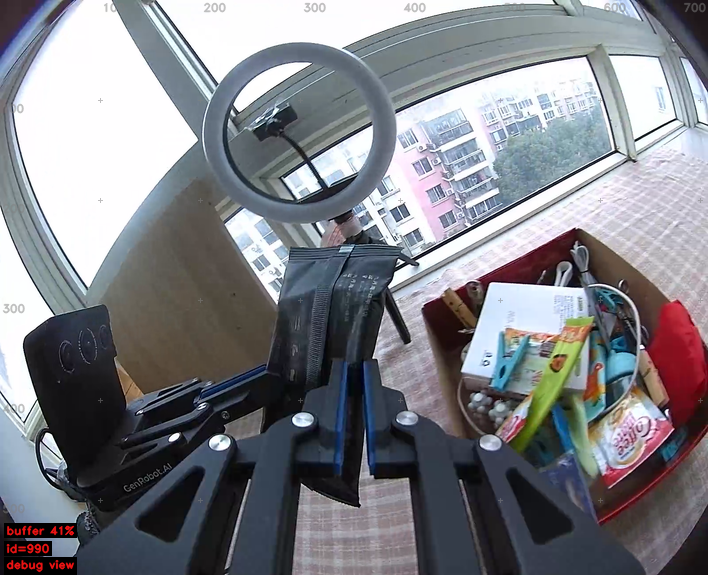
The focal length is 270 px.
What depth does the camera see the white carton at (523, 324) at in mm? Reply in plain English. Close to 226 millimetres.
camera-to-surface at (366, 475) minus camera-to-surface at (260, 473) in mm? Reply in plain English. The surface at (366, 475) sits 227 millimetres further back.
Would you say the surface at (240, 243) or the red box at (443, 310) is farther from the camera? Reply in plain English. I'd go with the surface at (240, 243).
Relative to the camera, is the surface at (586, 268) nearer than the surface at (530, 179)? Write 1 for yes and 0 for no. 1
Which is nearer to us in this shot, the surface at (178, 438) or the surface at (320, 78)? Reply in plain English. The closer one is the surface at (178, 438).
